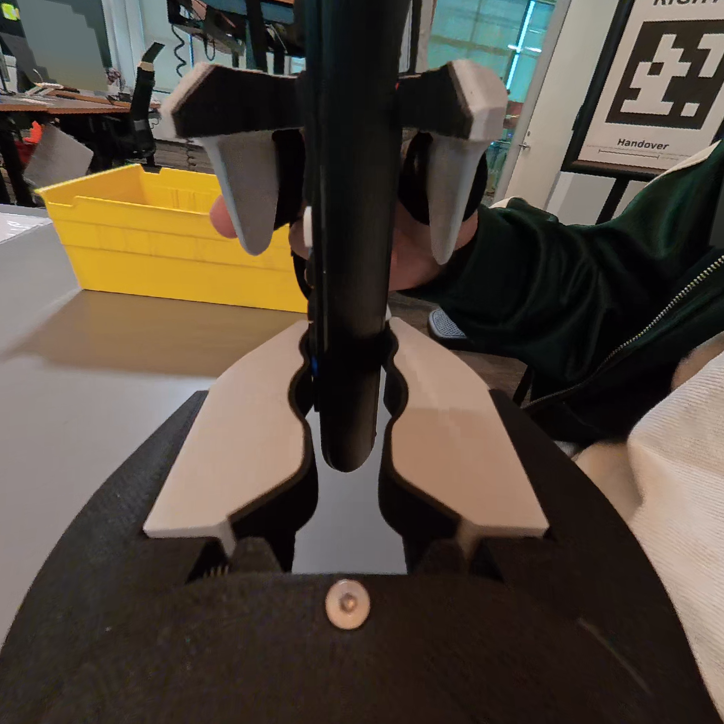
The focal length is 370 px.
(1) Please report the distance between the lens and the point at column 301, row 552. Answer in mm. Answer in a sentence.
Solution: The point at column 301, row 552 is at a depth of 203 mm.
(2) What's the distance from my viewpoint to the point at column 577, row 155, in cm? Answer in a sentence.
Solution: Along the camera's viewing axis, the point at column 577, row 155 is 75.7 cm out.
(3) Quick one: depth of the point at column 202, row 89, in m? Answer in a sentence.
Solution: From the viewpoint of this photo, the point at column 202, row 89 is 0.087 m away.
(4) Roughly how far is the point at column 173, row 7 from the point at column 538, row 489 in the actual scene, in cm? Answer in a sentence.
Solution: A string stretched from the point at column 173, row 7 to the point at column 538, row 489 would measure 205.2 cm.
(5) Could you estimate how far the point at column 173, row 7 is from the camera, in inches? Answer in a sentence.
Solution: The camera sees the point at column 173, row 7 at a depth of 54.0 in.
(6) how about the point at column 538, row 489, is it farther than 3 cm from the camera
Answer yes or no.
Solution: Yes.
